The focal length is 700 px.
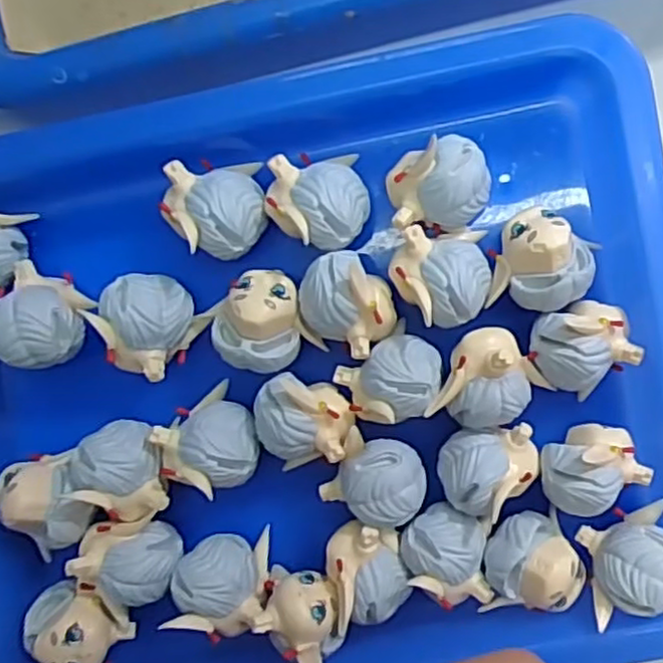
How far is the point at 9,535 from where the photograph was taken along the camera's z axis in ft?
0.720

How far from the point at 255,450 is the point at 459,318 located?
0.069 meters

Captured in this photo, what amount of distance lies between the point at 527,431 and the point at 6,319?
14.5 cm

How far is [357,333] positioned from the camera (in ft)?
0.643

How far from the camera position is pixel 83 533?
0.217m

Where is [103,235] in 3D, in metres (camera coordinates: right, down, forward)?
(-0.068, -0.030, 0.230)

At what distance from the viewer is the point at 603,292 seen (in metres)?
0.198

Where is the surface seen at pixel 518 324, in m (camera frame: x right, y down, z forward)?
(0.053, -0.002, 0.193)

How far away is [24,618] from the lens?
22.0 centimetres

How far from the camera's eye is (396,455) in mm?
193

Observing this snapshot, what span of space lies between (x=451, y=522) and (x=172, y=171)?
124 millimetres

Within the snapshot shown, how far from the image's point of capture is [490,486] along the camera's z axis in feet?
0.614

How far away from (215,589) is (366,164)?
5.07 inches

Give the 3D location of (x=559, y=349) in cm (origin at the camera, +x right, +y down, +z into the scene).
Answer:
(6.2, 0.5, 18.2)

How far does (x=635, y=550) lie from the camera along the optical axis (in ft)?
0.589

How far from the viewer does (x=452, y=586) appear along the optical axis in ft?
0.637
